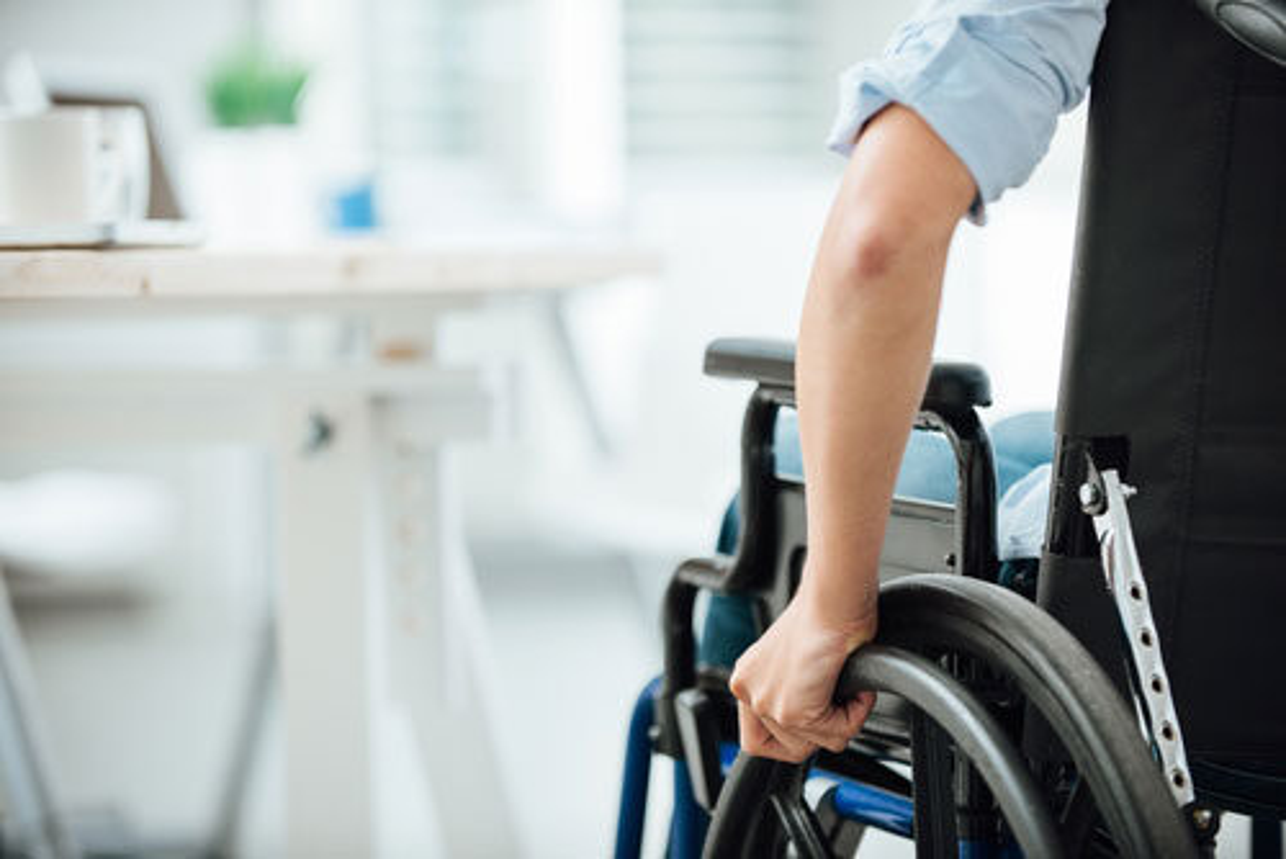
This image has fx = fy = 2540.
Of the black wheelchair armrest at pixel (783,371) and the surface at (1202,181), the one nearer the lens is the surface at (1202,181).
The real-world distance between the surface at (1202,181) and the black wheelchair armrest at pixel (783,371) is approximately 0.37 m.
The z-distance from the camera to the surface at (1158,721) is 1.60 m.
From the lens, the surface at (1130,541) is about 1.62 m away.
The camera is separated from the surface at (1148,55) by 1.60 m.
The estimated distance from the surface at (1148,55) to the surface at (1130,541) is 0.31 m.
